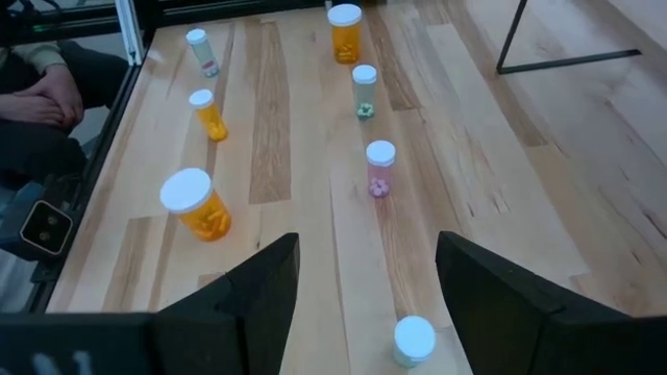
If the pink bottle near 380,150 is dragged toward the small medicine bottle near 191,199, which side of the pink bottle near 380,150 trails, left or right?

Right

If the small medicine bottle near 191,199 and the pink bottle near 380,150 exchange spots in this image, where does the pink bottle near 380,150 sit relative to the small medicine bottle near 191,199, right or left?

Left

